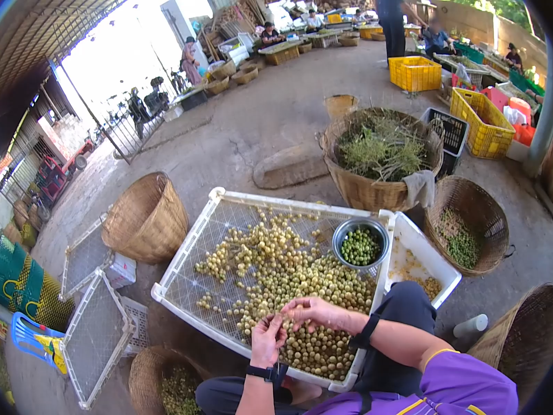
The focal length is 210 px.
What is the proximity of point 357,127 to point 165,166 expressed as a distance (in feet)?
6.739

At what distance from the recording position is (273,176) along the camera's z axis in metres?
1.454

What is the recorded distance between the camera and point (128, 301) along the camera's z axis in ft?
3.218

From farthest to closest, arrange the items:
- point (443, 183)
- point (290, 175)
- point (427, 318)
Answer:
point (290, 175) > point (443, 183) > point (427, 318)

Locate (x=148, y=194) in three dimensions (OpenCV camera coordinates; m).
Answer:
(-0.961, -0.100, 1.400)

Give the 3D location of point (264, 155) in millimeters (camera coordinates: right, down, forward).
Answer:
(-90, -405, 1637)

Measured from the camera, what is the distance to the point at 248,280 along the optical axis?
721mm

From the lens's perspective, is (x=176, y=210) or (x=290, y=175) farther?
(x=290, y=175)

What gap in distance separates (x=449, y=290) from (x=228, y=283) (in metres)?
0.857

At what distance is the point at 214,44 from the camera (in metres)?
3.568

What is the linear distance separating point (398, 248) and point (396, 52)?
2.478 meters

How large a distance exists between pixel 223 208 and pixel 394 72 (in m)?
2.177

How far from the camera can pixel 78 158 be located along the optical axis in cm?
517.1

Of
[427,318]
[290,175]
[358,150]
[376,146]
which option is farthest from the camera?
[290,175]

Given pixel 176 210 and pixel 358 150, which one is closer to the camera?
pixel 358 150

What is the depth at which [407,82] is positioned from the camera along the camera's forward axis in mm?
1553

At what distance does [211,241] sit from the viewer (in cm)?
89.1

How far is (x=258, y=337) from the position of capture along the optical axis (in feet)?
1.306

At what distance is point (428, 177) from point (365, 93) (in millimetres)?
1538

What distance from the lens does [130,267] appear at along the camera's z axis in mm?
1290

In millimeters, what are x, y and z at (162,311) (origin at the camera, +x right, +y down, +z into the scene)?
(-687, 640, 1053)

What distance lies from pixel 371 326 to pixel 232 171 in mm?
1538

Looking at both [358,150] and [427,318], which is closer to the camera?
[427,318]
